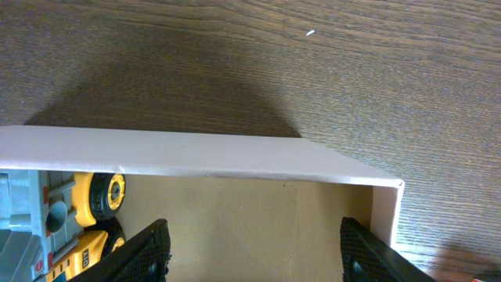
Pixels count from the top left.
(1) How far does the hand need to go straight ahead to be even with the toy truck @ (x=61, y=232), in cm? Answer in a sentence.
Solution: In the gripper's forward direction, the gap from the tips to the toy truck @ (x=61, y=232) measures 1.4 centimetres.
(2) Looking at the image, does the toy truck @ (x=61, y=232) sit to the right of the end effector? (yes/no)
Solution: no
